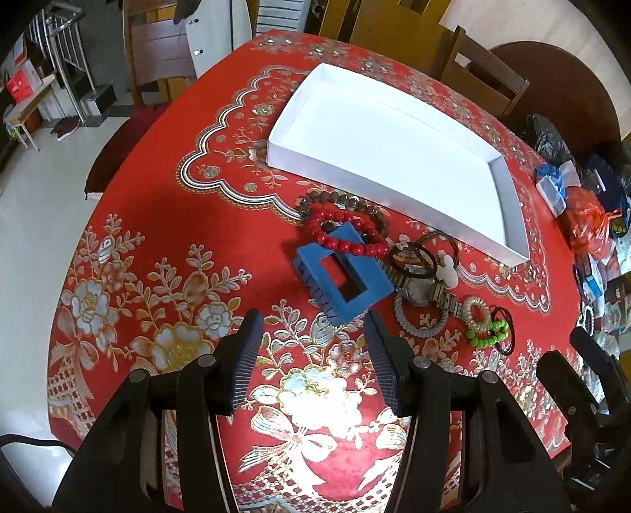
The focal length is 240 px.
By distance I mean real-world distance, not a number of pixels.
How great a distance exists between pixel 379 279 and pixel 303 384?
3.82 inches

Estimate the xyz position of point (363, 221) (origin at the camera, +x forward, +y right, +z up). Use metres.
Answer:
(0.218, 0.047, 0.033)

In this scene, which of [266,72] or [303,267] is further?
[266,72]

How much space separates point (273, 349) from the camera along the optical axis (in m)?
0.168

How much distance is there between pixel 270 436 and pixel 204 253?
15.2cm

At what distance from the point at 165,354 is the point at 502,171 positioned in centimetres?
49.7

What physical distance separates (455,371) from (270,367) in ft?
0.573

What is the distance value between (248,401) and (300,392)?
39 mm

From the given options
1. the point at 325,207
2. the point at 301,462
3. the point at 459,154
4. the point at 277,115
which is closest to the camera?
the point at 301,462

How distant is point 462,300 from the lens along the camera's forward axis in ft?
0.710

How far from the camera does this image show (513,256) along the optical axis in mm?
225

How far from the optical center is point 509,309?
22.9 cm

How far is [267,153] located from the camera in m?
0.204

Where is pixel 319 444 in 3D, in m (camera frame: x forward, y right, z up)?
(0.148, 0.005, -0.144)

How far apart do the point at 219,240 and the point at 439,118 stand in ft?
1.179

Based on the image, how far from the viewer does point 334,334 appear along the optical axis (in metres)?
0.181

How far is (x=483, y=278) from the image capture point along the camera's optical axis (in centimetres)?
23.4

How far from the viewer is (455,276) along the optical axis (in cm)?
21.6

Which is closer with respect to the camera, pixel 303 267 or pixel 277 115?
pixel 303 267

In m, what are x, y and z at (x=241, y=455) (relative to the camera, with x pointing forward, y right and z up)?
(0.133, -0.053, -0.149)

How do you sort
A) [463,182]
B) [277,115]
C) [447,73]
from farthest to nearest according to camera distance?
1. [447,73]
2. [463,182]
3. [277,115]

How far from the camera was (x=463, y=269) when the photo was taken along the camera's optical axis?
229mm

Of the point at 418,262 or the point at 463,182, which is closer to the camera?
the point at 418,262
